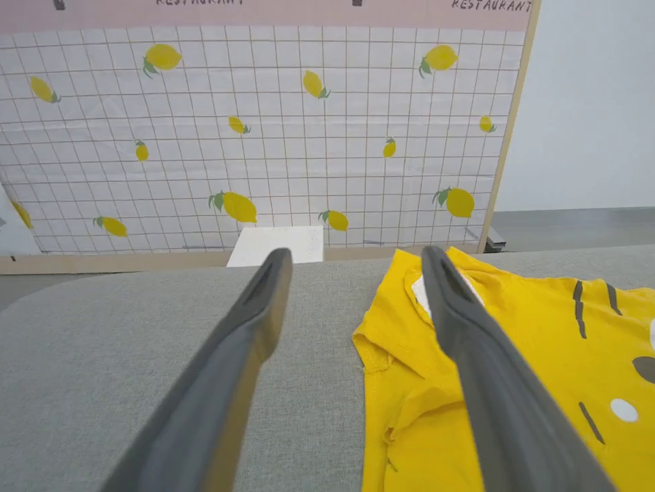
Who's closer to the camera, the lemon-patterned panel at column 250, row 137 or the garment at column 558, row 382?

The garment

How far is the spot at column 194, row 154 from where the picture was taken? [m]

About 0.801 m

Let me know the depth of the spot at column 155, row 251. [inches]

About 37.5 in

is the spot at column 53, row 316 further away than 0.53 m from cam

No

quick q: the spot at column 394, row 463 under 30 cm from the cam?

Yes

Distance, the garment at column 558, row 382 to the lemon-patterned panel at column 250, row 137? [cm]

About 73.9 cm

